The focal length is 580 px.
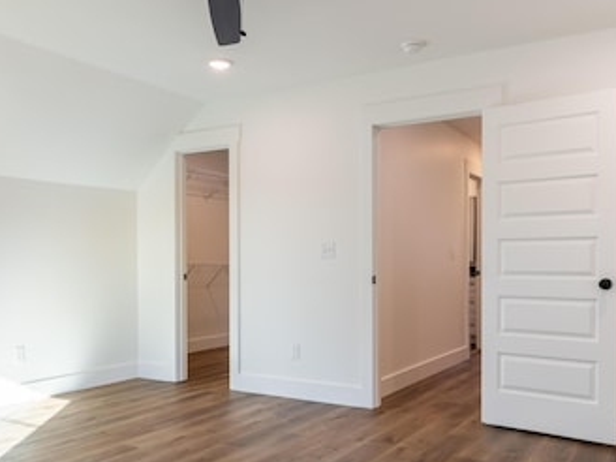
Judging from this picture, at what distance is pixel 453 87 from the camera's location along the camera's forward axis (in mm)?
4011

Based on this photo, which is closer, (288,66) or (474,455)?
(474,455)

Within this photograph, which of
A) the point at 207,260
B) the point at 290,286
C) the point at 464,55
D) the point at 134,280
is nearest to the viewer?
the point at 464,55

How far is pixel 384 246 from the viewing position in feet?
15.3

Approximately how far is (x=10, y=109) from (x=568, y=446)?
4.25 meters

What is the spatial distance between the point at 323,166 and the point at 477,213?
3.30 meters

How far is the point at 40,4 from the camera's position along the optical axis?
317 cm

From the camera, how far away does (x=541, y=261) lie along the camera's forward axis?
357 cm

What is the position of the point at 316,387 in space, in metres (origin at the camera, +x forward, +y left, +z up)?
(4.51, -0.07, -1.23)

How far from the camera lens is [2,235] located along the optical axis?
4.58 m

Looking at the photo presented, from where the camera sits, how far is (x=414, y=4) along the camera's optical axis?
316 centimetres

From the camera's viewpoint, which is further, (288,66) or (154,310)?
(154,310)

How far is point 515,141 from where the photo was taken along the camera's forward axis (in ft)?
12.1

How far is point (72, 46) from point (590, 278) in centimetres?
352

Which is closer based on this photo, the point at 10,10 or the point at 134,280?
the point at 10,10

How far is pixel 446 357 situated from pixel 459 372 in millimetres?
236

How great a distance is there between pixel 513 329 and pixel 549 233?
645 millimetres

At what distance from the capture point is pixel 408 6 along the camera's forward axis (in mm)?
3186

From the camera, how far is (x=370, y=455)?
3.25 metres

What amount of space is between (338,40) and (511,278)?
73.3 inches

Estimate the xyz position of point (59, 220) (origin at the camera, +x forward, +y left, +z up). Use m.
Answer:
(4.99, 2.11, 0.08)

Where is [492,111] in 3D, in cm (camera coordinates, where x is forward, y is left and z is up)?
(377, -120, 77)

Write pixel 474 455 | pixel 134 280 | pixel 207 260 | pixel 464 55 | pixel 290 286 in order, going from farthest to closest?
1. pixel 207 260
2. pixel 134 280
3. pixel 290 286
4. pixel 464 55
5. pixel 474 455
